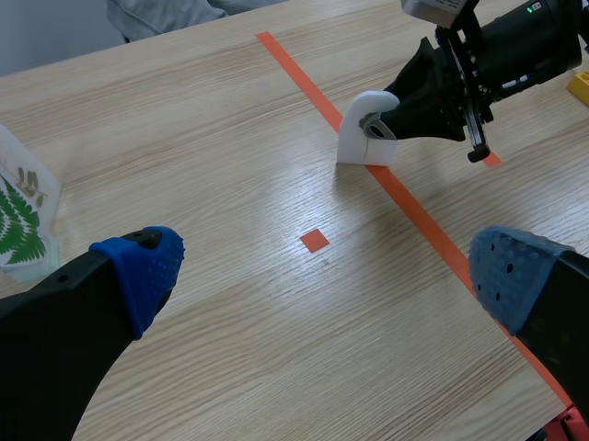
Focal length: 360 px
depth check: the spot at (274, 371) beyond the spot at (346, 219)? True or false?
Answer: false
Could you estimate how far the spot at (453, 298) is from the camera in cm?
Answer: 29.8
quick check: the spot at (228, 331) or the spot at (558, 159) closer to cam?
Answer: spot at (228, 331)
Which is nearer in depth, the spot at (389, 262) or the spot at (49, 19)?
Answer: spot at (389, 262)
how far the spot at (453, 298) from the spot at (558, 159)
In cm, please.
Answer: 20.7
